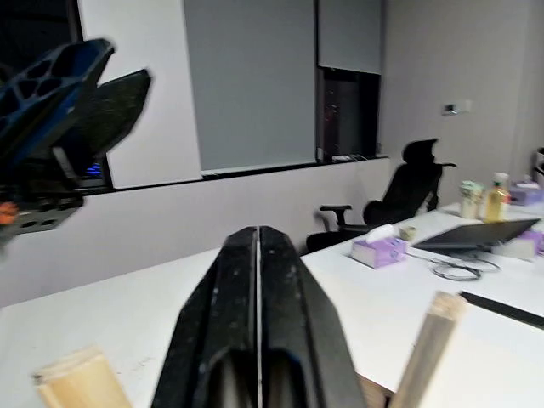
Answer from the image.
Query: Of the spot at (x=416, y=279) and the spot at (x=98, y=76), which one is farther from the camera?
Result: the spot at (x=416, y=279)
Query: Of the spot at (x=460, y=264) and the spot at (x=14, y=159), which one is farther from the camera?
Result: the spot at (x=460, y=264)
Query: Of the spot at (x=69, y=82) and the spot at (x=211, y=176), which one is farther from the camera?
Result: the spot at (x=211, y=176)
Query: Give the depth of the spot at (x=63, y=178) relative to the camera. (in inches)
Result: around 5.1 in
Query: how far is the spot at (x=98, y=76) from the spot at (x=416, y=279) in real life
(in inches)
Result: around 28.5 in
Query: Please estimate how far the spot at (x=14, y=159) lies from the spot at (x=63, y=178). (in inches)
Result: around 0.9 in
